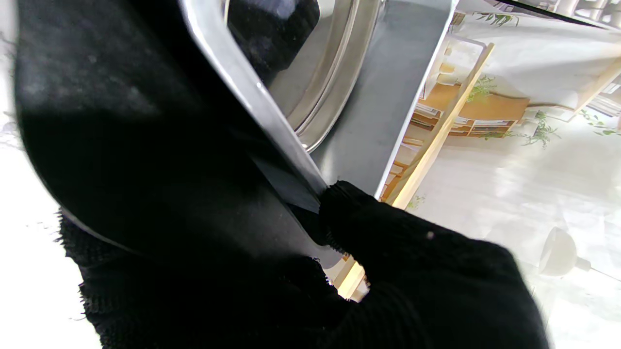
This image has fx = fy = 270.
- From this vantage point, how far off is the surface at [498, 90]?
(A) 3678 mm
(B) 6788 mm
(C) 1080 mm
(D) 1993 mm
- (C)
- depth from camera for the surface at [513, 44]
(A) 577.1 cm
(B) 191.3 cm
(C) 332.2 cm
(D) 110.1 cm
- (D)
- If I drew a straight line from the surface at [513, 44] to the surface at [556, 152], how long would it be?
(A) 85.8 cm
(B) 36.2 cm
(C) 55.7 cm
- (C)
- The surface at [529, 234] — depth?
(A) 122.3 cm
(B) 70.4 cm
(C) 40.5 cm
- (B)
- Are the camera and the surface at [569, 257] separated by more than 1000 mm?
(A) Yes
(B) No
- (B)
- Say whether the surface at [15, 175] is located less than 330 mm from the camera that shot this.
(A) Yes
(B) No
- (A)
